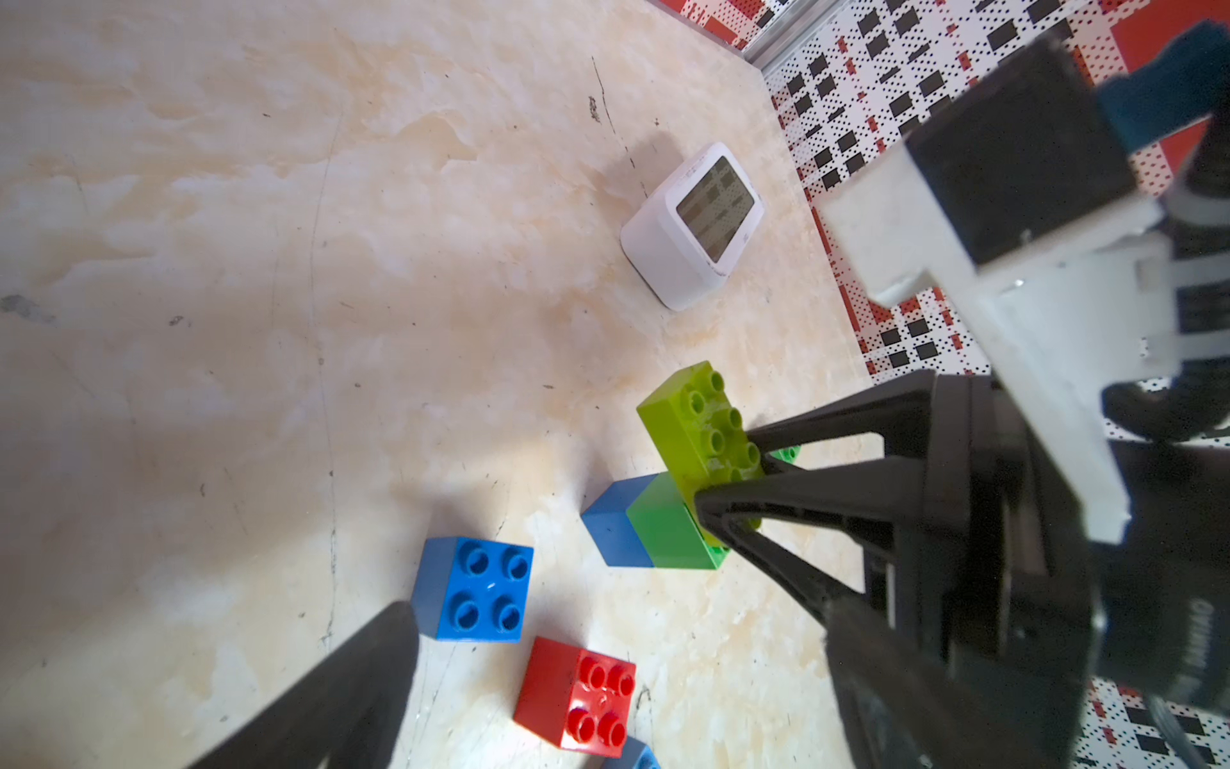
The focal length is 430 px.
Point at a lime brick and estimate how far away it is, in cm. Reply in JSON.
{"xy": [696, 427], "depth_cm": 16.3}
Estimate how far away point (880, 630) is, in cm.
8.2
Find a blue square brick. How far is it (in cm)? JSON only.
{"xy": [475, 590], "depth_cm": 15.5}
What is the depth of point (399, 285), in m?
0.20
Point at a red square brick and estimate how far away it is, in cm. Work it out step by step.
Pixel: (575, 693)
Opposite edges: (522, 684), (629, 714)
Apparent size = sqrt((629 - 522)**2 + (714 - 684)**2) = 111 px
Real size ~ 4.8 cm
Distance = focal length * real size / apparent size = 430 * 4.8 / 111 = 18.6 cm
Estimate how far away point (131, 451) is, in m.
0.14
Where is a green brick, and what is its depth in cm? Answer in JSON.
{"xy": [668, 536], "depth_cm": 19.6}
